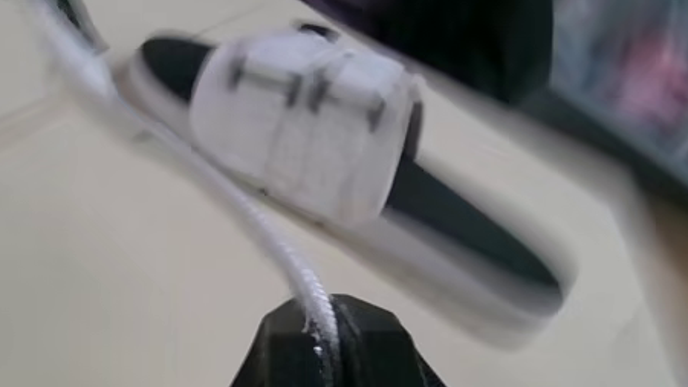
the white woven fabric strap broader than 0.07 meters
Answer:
yes
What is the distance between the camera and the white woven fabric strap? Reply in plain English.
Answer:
Close to 0.287 meters.
